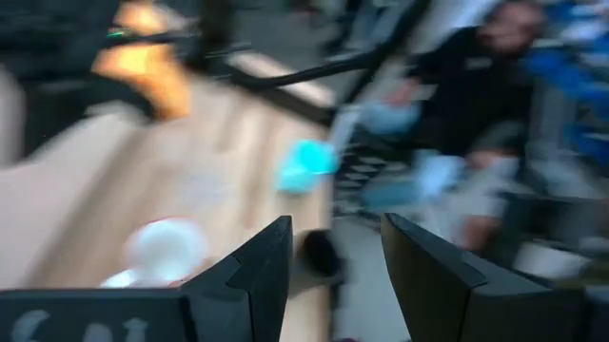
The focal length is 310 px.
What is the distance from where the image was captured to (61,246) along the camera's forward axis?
403 millimetres

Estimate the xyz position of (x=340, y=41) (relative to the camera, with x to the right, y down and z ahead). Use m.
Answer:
(0.346, -1.409, 3.252)

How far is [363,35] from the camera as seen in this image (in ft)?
9.768

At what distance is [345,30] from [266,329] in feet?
11.343

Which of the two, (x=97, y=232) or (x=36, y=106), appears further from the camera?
(x=97, y=232)

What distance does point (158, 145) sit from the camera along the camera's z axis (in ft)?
1.853

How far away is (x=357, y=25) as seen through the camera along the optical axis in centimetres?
302.2

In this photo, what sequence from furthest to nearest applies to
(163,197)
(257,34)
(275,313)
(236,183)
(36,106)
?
(257,34) > (236,183) > (163,197) > (36,106) > (275,313)

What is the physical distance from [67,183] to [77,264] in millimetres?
108

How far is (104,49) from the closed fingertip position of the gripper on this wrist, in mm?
286

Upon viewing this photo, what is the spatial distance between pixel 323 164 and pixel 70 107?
0.443 metres

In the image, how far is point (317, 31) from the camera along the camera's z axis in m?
3.277

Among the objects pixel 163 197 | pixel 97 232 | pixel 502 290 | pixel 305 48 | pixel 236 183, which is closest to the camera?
pixel 502 290

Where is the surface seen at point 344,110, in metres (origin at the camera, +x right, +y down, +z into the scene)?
(0.098, -0.167, 0.807)

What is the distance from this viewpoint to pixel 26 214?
0.364 m

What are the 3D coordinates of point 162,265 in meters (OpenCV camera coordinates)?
(-0.173, 0.109, 0.365)

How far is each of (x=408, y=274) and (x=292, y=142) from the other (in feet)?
2.273

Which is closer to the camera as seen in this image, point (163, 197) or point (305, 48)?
point (163, 197)

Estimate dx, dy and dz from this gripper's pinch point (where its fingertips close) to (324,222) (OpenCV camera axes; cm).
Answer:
(2.7, 8.5, 55.4)

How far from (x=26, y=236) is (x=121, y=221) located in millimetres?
114

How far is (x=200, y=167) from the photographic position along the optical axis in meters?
0.584

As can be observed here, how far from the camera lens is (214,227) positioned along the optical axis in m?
0.527

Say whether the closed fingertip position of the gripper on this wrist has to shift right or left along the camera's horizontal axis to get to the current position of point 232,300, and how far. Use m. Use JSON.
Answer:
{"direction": "left", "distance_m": 0.022}

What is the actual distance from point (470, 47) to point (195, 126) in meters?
1.346

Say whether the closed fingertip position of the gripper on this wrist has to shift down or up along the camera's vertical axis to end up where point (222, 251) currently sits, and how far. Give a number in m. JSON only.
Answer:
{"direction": "down", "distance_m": 0.109}

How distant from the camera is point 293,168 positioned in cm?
60.7

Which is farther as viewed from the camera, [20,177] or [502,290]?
[20,177]
